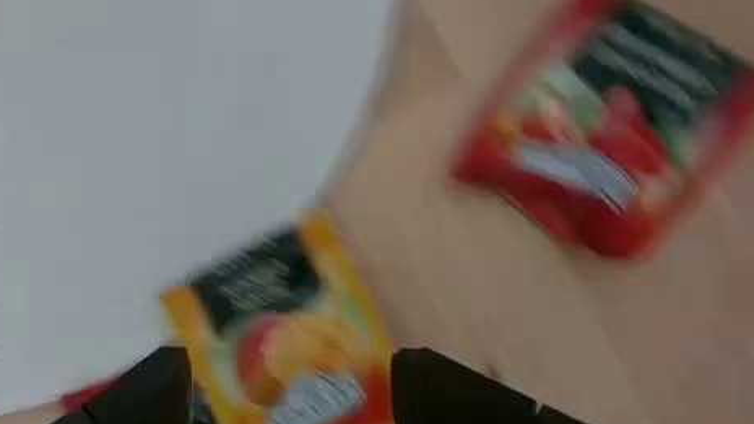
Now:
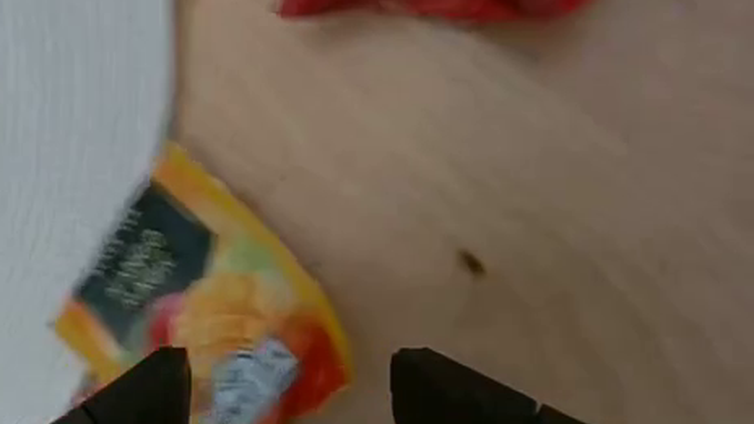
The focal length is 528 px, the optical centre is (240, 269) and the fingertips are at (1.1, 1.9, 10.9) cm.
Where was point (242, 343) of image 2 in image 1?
[324, 368]
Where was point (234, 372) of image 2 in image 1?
[309, 385]
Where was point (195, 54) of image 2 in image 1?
[365, 158]
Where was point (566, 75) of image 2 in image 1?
[599, 294]
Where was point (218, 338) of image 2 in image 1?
[306, 358]
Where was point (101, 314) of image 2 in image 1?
[208, 305]
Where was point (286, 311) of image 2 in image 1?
[365, 357]
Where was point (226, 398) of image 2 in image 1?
[296, 401]
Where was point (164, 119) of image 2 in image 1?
[321, 192]
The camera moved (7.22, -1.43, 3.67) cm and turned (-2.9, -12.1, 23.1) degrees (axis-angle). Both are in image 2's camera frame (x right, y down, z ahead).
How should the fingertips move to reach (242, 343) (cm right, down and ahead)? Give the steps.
In image 1: (324, 368)
Lens distortion: small
Without the rotation = (324, 368) rotated by (2.9, 12.1, -23.1) degrees = (470, 280)
Disparity in x = 470 - 242 = 228 px
Pixels from centre = 470 - 240 = 230 px
Depth = (focal length × move right - pixels from centre × move ahead) / disparity = (528 × 7.22 - 230 × 3.67) / 228 = (3812.16 - 844.1) / 228 = 2968.06 / 228 = 13.0 cm
Right of the camera = (x - centre x) × depth / focal length = (242 - 240) × 13.0 / 528 = 0.0 cm
Down from the camera = (y - centre y) × depth / focal length = (343 - 269) × 13.0 / 528 = 1.8 cm
From the fingertips = (right, down, depth) - fingertips = (0.0, 1.8, 13.0) - (1.1, 1.9, 10.9) = (-1.1, -0.1, 2.1) cm
Between the fingers? no
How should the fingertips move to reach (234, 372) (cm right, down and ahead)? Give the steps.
In image 1: (309, 385)
Lens distortion: small
Without the rotation = (309, 385) rotated by (2.9, 12.1, -23.1) degrees = (461, 303)
Disparity in x = 461 - 234 = 227 px
Pixels from centre = 461 - 240 = 221 px
Depth = (focal length × move right - pixels from centre × move ahead) / disparity = (528 × 7.22 - 221 × 3.67) / 227 = (3812.16 - 811.07) / 227 = 3001.09 / 227 = 13.2 cm
Right of the camera = (x - centre x) × depth / focal length = (234 - 240) × 13.2 / 528 = -0.1 cm
Down from the camera = (y - centre y) × depth / focal length = (372 - 269) × 13.2 / 528 = 2.6 cm
From the fingertips = (right, down, depth) - fingertips = (-0.1, 2.6, 13.2) - (1.1, 1.9, 10.9) = (-1.2, 0.7, 2.3) cm
Between the fingers? no
